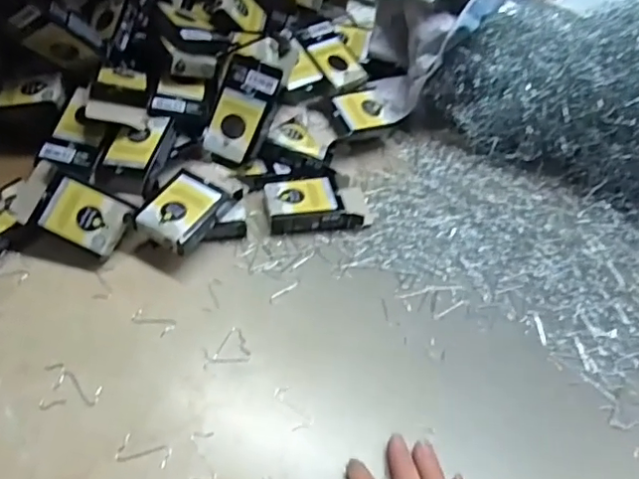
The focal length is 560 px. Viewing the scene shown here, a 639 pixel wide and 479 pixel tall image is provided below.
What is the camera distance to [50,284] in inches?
17.80

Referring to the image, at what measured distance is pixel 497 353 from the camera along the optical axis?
17.82 inches

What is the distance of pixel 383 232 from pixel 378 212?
0.026 metres

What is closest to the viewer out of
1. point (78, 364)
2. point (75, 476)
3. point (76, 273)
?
point (75, 476)

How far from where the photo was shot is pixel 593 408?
0.426 m

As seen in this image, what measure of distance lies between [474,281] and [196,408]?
0.862 ft

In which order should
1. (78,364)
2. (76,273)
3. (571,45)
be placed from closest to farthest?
(78,364)
(76,273)
(571,45)

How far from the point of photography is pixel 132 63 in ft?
2.021

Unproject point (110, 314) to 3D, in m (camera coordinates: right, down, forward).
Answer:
(-0.169, 0.061, 0.441)

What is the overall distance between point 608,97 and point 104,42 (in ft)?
1.623

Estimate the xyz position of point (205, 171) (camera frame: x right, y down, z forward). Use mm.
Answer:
(-110, -66, 531)

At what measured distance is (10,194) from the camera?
1.590 feet

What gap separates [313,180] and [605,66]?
11.55 inches

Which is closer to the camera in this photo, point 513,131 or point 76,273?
point 76,273

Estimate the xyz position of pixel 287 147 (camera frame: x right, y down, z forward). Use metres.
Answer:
(-0.032, -0.093, 0.562)

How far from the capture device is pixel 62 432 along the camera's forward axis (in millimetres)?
371

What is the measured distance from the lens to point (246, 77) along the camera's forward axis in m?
0.536

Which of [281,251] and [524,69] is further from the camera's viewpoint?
[524,69]

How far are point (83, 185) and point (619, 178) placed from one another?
518 mm

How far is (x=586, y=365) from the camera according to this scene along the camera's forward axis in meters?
0.451

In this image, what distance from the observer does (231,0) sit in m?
0.616

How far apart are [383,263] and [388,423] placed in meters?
0.154

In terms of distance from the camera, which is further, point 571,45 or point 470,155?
point 470,155
